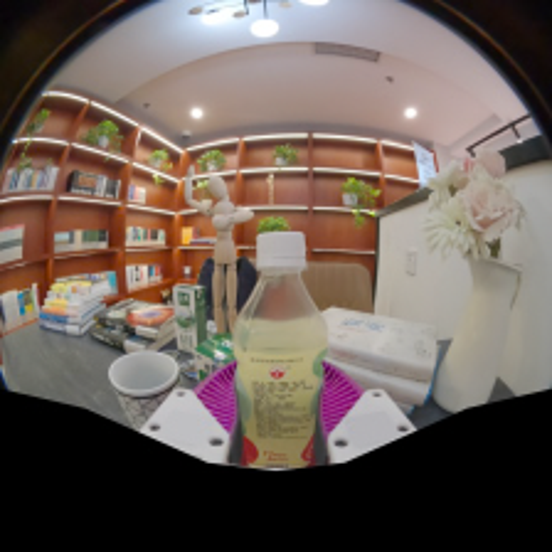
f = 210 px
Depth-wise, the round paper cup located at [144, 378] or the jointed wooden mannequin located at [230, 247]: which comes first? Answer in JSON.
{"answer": "round paper cup"}
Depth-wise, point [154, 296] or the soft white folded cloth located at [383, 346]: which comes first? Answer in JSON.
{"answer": "soft white folded cloth located at [383, 346]"}
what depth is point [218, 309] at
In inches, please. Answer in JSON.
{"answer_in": 14.3}
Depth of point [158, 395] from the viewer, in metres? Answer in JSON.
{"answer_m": 0.141}
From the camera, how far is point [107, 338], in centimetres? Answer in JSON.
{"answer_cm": 33.7}
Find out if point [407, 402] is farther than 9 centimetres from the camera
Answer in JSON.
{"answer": true}
